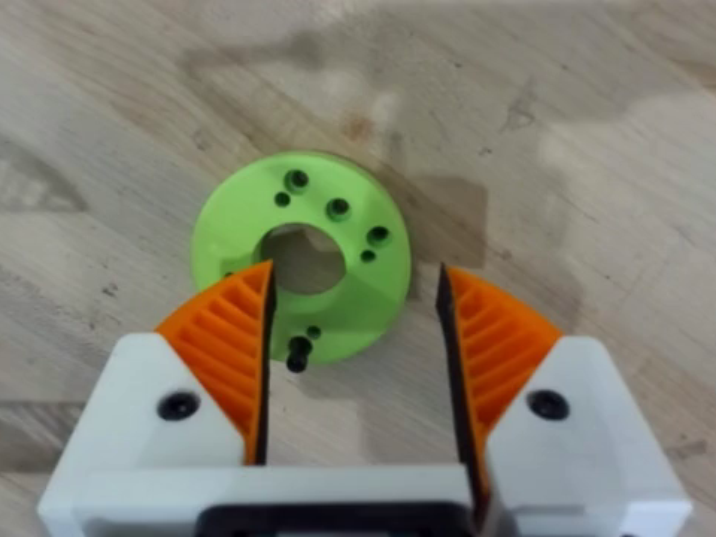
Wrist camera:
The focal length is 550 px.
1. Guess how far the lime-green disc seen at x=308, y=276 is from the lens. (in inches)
about 9.0in
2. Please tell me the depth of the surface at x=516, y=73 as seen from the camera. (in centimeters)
about 20.2cm
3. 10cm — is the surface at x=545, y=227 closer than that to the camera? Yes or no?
no
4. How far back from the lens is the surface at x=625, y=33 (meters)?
about 0.198m
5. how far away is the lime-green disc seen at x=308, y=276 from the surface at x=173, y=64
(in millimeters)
about 98mm
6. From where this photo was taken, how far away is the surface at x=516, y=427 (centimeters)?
about 11.3cm
